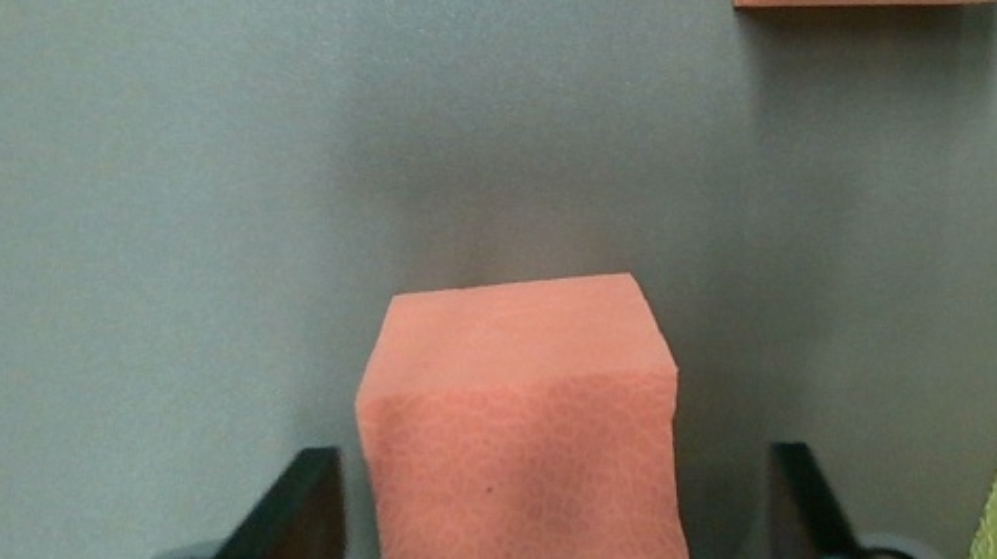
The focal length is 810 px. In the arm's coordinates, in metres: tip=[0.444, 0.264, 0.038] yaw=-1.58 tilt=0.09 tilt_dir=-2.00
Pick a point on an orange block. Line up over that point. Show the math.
Orange block: pixel (528, 476)
Where the gripper would land: (556, 463)
Error right in the image ≈ -0.005 m
Error up in the image ≈ 0.010 m
Image right, in the arm's axes = (cos(yaw), sin(yaw)) = (cos(-1.58), sin(-1.58)) = (-0.009, -1.000)
Image up, in the arm's axes = (-sin(yaw), cos(yaw)) = (1.000, -0.009)
Move = error right × image right + error up × image up = -0.005 × (-0.009, -1.000) + 0.010 × (1.000, -0.009) = (0.010, 0.005) m
Goal = tip + move = (0.444, 0.264) + (0.010, 0.005) = (0.454, 0.269) m
Length of the move = √(0.010² + 0.005²) = 0.011 m
Lined up already (within 0.02 m)? 0.011 < 0.02, so yes
